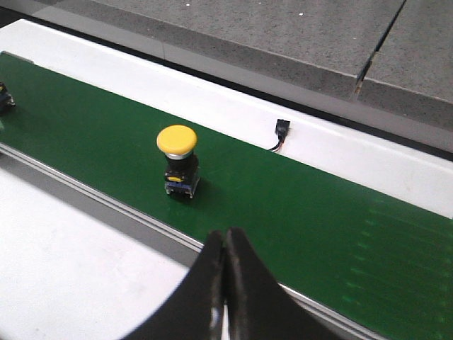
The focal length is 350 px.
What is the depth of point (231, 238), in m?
0.10
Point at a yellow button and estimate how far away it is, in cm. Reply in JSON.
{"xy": [177, 139], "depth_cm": 32.2}
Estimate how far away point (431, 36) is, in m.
0.56
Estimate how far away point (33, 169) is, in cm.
42.3
